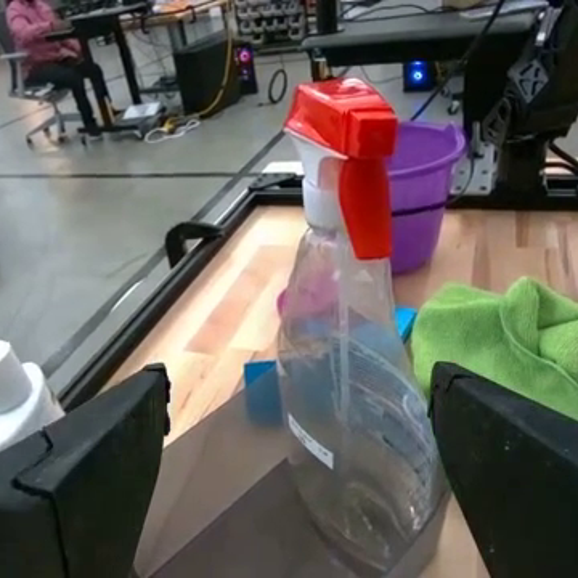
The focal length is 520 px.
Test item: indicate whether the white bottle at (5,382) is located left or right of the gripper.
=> left
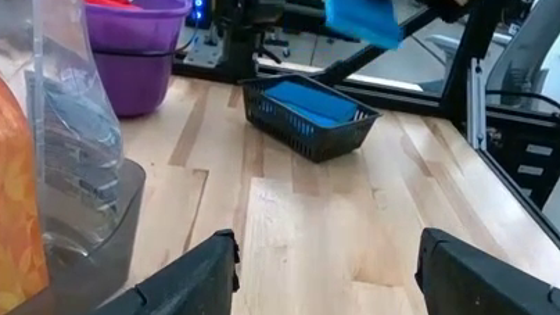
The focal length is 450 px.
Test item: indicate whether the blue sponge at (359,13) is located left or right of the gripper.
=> right
